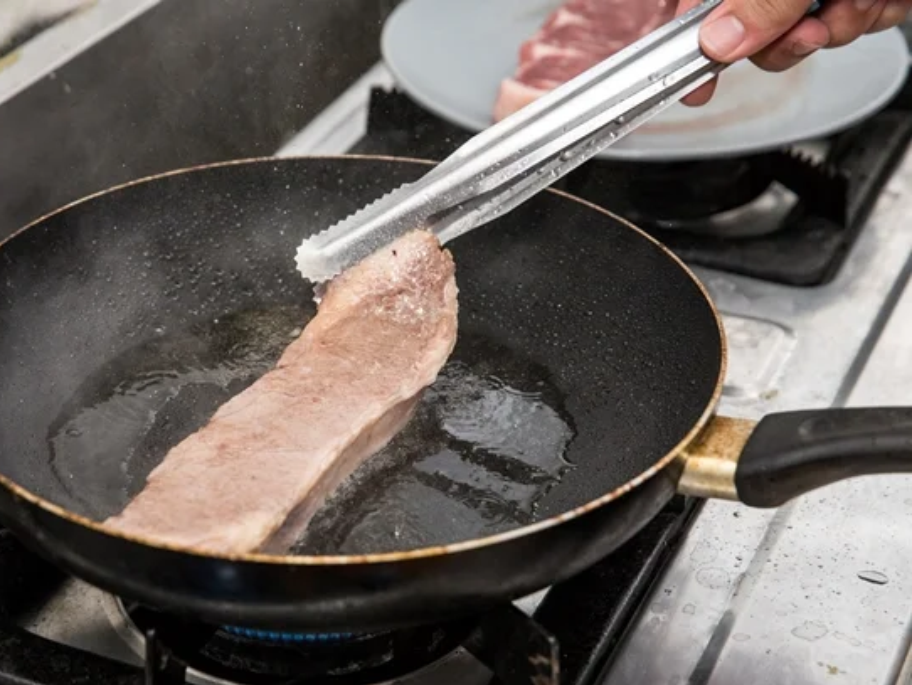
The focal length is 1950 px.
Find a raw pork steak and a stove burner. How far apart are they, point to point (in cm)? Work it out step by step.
Raw pork steak: at (308, 411), depth: about 70.8 cm
Stove burner: at (296, 652), depth: about 66.8 cm
Gap across the image: about 8.2 cm
Depth gap = 70.8 - 66.8 = 4.0 cm
Distance = sqrt(gap across the image^2 + depth gap^2) = sqrt(8.2^2 + 4.0^2) = 9.1 cm
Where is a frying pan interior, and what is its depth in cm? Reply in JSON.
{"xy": [233, 300], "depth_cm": 82.6}
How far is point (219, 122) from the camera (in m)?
0.947
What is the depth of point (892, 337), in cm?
83.4
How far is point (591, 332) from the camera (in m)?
0.789
